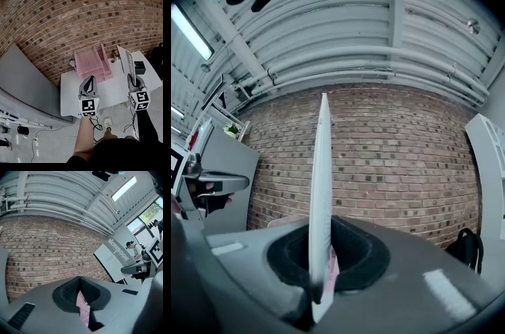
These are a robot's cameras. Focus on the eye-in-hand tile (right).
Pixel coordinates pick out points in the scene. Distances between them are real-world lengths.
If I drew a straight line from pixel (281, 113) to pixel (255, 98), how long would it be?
About 108.1 cm.
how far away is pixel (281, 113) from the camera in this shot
About 101.9 cm.
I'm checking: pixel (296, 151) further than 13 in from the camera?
Yes.
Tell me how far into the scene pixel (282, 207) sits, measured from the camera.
About 68.9 cm.
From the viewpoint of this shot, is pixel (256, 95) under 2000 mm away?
Yes.
